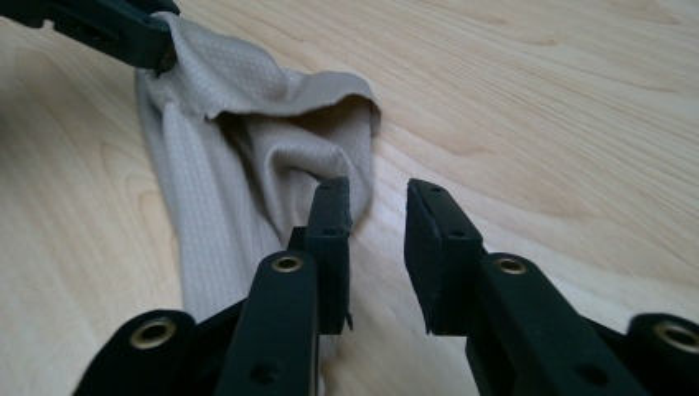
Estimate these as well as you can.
**is the cloth at (246, 124) closer than 30 centimeters to the camera**
yes

**Give me the range from the camera to the point at (625, 18). [centimetres] No need to be exact.**
22

**Depth comparison between the point at (32, 235) and the point at (182, 210): which is farther?**
point at (32, 235)

**What's the depth of the point at (625, 86) in this frame? [centimetres] No need to be exact.**
19

**please estimate depth for the point at (691, 251)
[centimetres] No need to be exact.**
14

